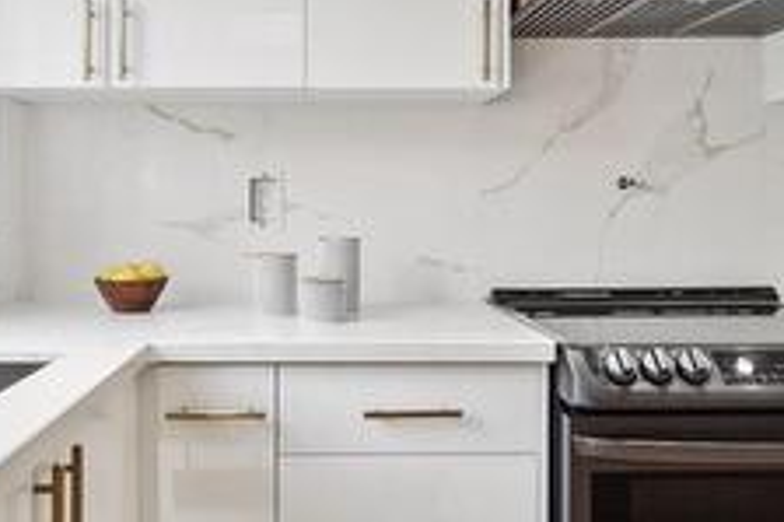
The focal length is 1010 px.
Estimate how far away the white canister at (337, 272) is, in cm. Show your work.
Opposite edges: (340, 235), (340, 319)
Physical size ≈ 18.9 cm
Size in pixels = 319 - 235 = 84 px
Depth = focal length × physical size / size in pixels = 1010 × 18.9 / 84 = 227.2 cm
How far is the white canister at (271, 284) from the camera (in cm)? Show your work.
Opposite edges: (274, 250), (274, 316)
Physical size ≈ 14.7 cm
Size in pixels = 316 - 250 = 66 px
Depth = focal length × physical size / size in pixels = 1010 × 14.7 / 66 = 225.0 cm
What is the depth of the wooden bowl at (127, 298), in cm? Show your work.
Opposite edges: (95, 285), (168, 282)
Physical size ≈ 16.4 cm
Size in pixels = √((168 - 95)² + (285 - 282)²) = 73 px
Depth = focal length × physical size / size in pixels = 1010 × 16.4 / 73 = 226.9 cm
